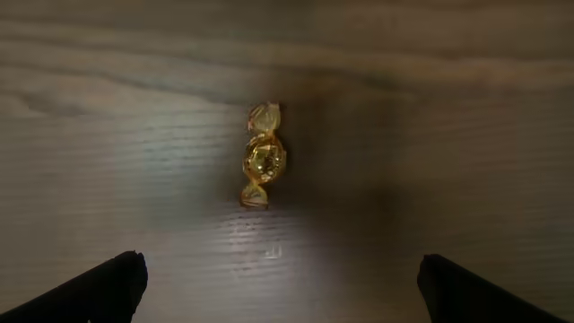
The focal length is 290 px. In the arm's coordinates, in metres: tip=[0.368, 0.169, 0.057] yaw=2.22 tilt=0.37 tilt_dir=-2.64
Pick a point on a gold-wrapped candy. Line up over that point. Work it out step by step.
Gold-wrapped candy: at (263, 161)
Going straight down, the gripper lands at: (280, 200)
Gap right in the picture ~ -0.010 m
Gap up in the picture ~ 0.024 m
Picture right, in the arm's axes = (cos(yaw), sin(yaw)) = (cos(2.22), sin(2.22)) = (-0.605, 0.797)
Picture up, in the arm's axes = (-sin(yaw), cos(yaw)) = (-0.797, -0.605)
Move = gap right * picture right + gap up * picture up = -0.010 * (-0.605, 0.797) + 0.024 * (-0.797, -0.605) = (-0.013, -0.022) m
Goal = tip + move = (0.368, 0.169) + (-0.013, -0.022) = (0.355, 0.147) m
Distance to move = sqrt((-0.013)**2 + (-0.022)**2) = 0.026 m
Lined up to begin with (within 0.02 m)? 0.026 >= 0.02, so no
